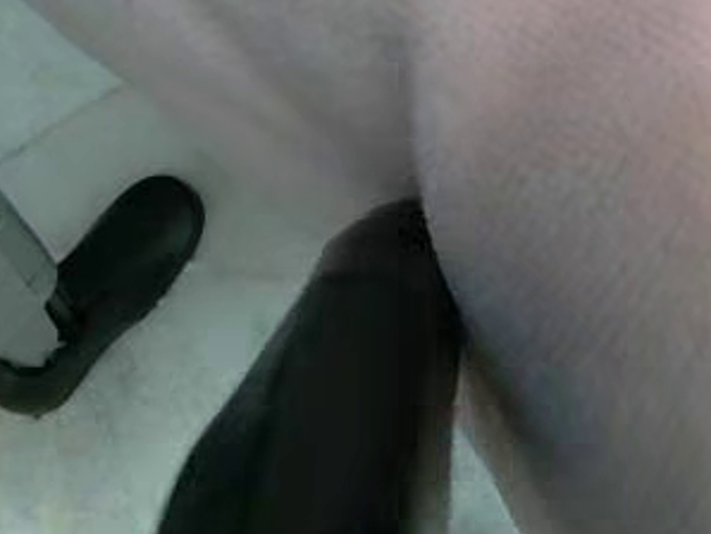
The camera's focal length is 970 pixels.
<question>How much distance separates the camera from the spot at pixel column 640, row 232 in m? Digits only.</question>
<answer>0.063</answer>
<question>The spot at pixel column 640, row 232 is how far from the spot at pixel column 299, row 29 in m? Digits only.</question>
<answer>0.033</answer>
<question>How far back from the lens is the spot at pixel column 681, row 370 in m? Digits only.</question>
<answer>0.066</answer>
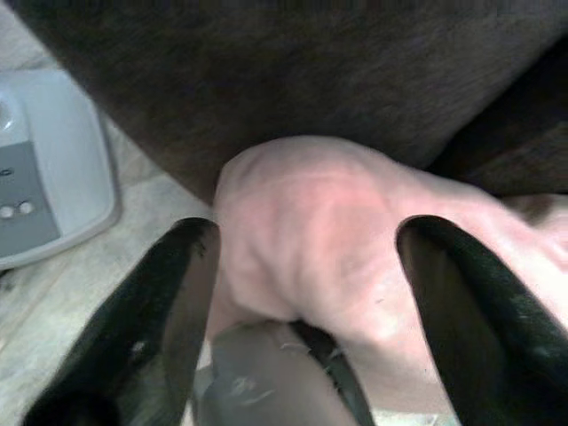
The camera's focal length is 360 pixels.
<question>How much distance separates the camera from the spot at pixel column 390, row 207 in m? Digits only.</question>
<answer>0.162</answer>
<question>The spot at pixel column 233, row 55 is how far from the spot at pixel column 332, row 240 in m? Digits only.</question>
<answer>0.082</answer>
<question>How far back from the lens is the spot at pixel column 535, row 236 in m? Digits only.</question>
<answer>0.188</answer>
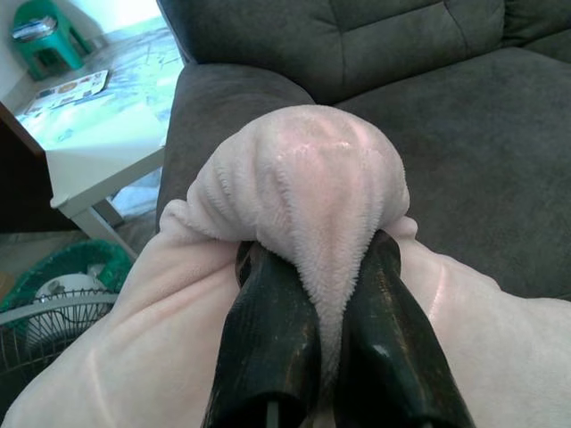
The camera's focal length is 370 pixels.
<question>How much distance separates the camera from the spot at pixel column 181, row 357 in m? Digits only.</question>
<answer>0.107</answer>
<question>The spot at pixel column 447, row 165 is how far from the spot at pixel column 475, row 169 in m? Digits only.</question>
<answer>0.038</answer>
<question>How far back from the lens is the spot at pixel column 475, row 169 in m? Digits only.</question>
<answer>0.504</answer>
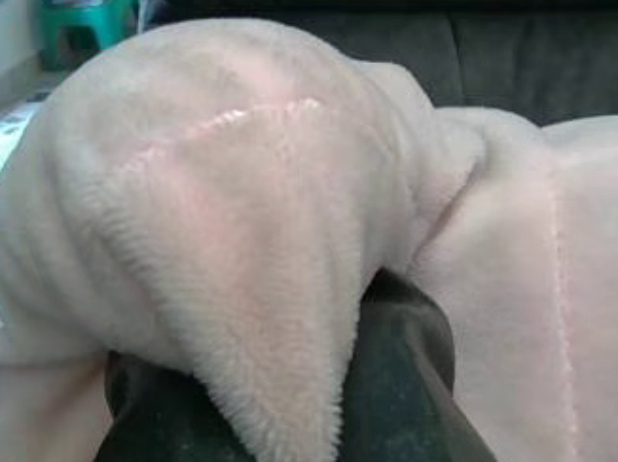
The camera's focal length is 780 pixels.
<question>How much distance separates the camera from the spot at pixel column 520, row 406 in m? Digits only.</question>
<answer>0.103</answer>
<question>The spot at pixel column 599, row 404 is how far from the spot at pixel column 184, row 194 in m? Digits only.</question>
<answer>0.068</answer>
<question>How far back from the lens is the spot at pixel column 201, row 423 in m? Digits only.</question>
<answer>0.059</answer>
